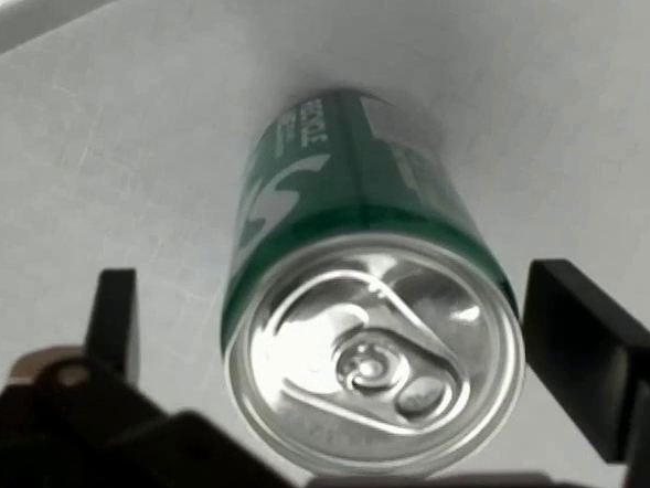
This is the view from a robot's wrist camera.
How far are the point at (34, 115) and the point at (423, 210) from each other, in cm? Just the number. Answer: 14.1
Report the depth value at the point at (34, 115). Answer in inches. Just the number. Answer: 9.3
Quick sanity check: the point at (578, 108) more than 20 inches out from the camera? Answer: Nope.
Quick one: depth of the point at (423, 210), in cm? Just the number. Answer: 15.2
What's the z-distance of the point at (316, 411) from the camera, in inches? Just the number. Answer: 6.2
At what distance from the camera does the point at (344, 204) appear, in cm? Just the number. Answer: 15.1
